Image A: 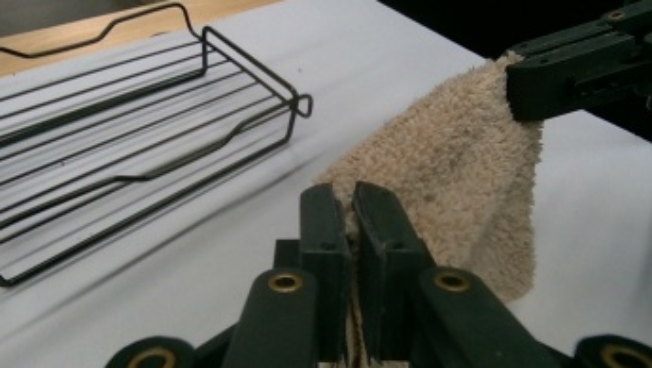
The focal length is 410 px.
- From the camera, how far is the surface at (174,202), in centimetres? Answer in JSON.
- {"answer_cm": 25}
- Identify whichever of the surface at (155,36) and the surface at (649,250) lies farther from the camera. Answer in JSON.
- {"answer": "surface at (155,36)"}
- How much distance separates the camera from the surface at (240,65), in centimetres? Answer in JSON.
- {"answer_cm": 35}
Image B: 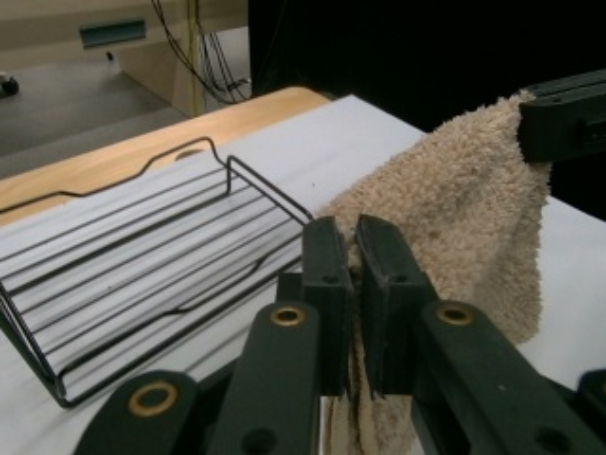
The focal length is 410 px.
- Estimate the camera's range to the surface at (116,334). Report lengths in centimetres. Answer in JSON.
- {"answer_cm": 28}
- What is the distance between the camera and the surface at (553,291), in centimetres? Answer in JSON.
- {"answer_cm": 35}
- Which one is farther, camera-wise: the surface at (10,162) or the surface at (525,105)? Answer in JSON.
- {"answer": "surface at (10,162)"}
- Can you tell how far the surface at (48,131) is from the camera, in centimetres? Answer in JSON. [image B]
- {"answer_cm": 152}
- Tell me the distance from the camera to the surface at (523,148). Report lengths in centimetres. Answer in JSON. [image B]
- {"answer_cm": 15}
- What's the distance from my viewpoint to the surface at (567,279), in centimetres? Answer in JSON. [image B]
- {"answer_cm": 36}
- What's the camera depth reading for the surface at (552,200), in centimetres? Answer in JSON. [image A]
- {"answer_cm": 32}
